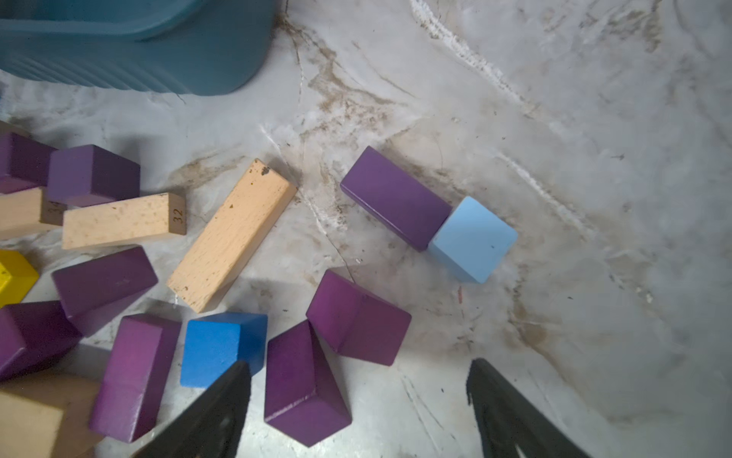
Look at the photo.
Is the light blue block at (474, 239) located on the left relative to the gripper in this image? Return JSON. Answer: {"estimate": false}
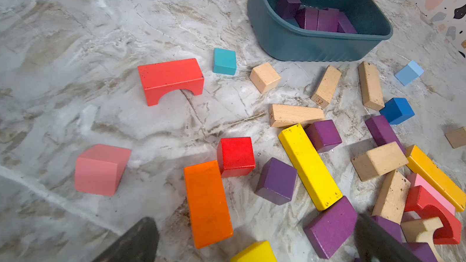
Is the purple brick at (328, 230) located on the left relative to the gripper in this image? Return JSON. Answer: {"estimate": false}
